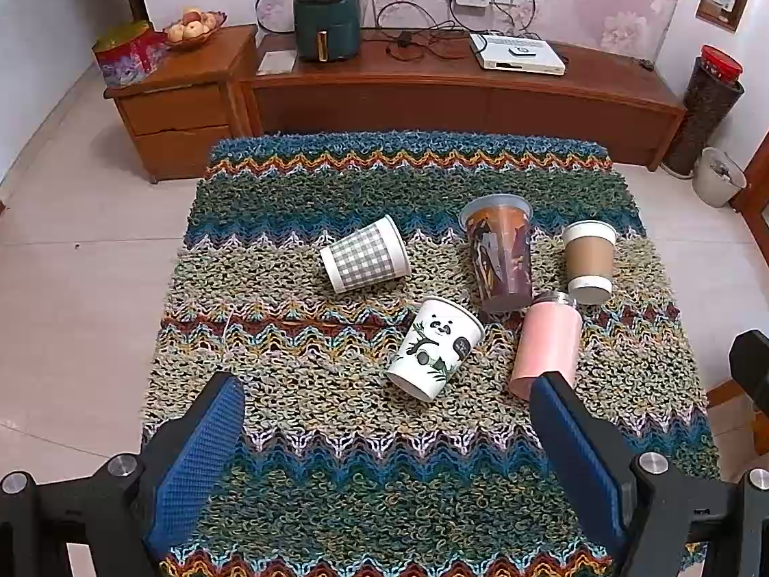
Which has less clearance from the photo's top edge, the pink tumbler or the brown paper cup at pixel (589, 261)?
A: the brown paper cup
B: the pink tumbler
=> A
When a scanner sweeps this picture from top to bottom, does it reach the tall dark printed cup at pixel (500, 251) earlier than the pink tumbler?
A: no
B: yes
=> B
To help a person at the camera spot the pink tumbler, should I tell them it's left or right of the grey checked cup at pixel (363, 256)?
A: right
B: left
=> A
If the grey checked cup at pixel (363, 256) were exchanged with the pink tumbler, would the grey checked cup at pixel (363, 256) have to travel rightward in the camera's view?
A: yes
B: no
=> A
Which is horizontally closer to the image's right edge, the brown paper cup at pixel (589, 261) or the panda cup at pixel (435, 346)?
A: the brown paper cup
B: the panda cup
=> A
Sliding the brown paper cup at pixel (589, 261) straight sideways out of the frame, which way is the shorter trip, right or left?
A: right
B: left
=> A
